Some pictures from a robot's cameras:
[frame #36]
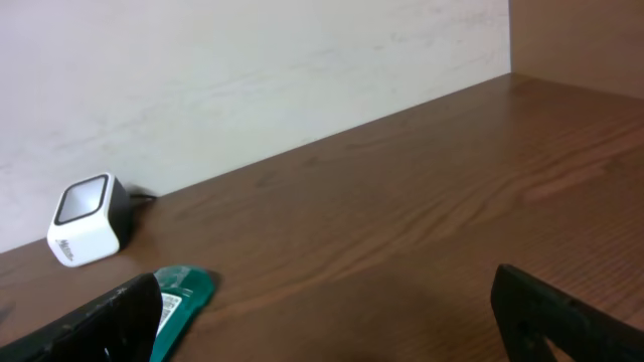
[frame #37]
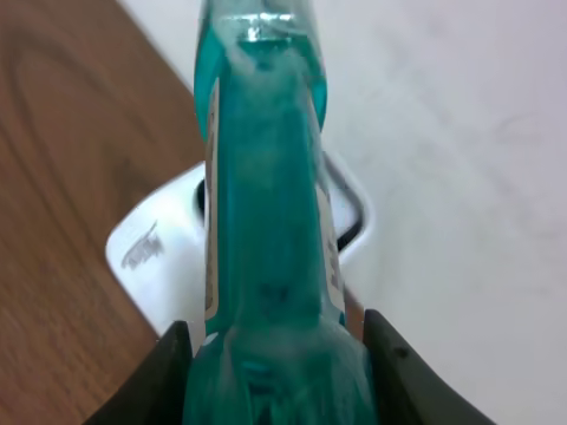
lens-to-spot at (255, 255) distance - 74mm
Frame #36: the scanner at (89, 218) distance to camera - 447mm
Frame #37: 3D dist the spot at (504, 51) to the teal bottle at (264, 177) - 173mm
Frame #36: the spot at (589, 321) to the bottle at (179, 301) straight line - 329mm
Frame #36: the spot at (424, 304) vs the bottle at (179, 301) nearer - the spot at (424, 304)
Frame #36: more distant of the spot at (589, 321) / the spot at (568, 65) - the spot at (568, 65)
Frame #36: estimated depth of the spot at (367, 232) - 365mm
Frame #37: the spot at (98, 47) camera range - 274mm
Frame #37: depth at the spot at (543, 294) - 227mm
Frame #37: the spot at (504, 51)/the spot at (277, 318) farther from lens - the spot at (504, 51)
